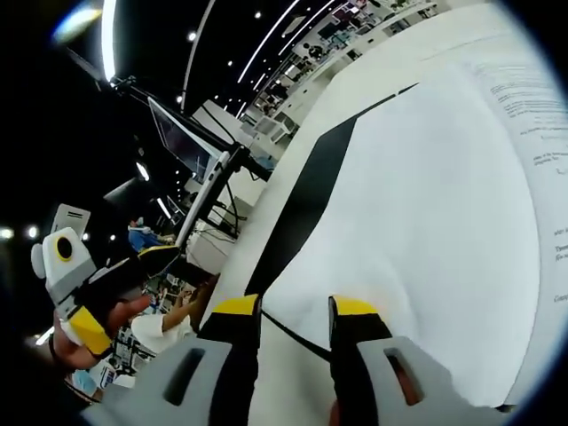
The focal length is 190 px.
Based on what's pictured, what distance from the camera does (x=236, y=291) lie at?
0.903 ft

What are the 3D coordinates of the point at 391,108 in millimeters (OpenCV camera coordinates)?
(129, -139, 185)

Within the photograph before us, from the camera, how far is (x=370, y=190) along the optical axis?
0.152 metres

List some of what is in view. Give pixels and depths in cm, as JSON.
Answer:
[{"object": "page", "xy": [417, 204], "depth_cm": 10.2}]

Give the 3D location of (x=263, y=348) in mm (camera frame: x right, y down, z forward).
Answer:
(-27, 129, 151)

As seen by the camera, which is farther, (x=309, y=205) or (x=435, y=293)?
(x=309, y=205)

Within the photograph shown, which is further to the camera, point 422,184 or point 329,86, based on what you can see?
point 329,86

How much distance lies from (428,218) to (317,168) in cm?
20.8

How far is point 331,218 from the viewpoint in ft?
0.586

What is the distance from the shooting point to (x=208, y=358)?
4.6 cm

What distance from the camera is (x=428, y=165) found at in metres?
0.107

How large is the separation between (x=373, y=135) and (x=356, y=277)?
16.8 cm

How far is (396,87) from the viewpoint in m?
0.208

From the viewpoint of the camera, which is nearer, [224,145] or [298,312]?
[298,312]

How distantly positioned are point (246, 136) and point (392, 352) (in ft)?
14.099

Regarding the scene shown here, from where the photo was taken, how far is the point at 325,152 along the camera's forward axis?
286 millimetres

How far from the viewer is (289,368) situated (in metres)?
0.113

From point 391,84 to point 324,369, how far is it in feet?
1.250
